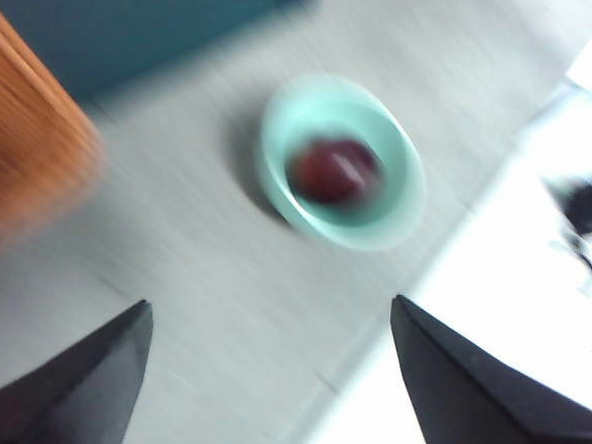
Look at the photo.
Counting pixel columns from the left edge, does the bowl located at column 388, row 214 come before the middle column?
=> no
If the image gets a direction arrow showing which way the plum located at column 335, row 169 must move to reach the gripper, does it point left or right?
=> left
